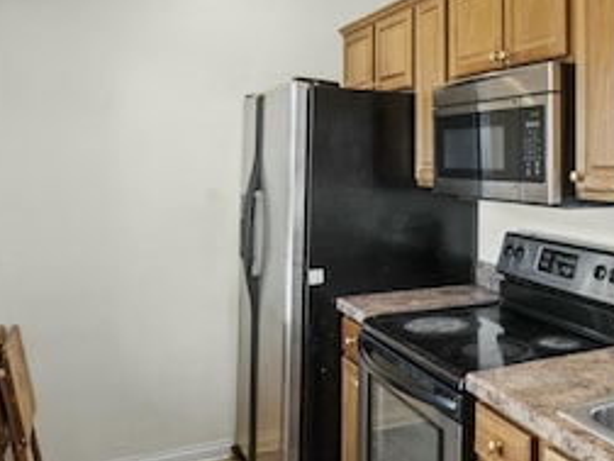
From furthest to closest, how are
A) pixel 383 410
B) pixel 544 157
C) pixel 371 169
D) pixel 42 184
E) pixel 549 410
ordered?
pixel 42 184 → pixel 371 169 → pixel 383 410 → pixel 544 157 → pixel 549 410

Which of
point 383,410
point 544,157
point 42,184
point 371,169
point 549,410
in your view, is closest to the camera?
point 549,410

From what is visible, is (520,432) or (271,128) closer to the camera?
(520,432)

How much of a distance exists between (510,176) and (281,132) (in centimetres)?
114

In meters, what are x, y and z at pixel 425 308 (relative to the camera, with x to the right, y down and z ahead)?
(0.46, 0.29, 2.72)

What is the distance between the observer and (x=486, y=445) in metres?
1.87

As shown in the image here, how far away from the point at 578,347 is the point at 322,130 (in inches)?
52.5

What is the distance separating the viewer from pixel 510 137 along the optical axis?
2.20 meters

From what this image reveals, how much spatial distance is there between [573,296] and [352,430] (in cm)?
105

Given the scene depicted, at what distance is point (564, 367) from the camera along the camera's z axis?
195cm

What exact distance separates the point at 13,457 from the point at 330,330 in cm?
135

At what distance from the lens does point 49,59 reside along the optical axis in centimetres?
357

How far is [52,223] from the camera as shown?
3.63 metres

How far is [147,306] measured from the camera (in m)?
3.76

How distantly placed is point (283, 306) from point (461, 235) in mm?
823

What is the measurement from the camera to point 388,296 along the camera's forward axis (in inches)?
119

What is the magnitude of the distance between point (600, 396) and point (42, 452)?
2.83 meters

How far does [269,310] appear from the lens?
3235 mm

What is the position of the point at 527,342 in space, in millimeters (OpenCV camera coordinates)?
(705, 361, 2234)

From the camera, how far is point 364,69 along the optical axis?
138 inches

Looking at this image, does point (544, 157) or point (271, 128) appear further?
point (271, 128)

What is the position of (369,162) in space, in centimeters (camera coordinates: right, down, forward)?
(27, -28, 300)

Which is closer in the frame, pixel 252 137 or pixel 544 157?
pixel 544 157
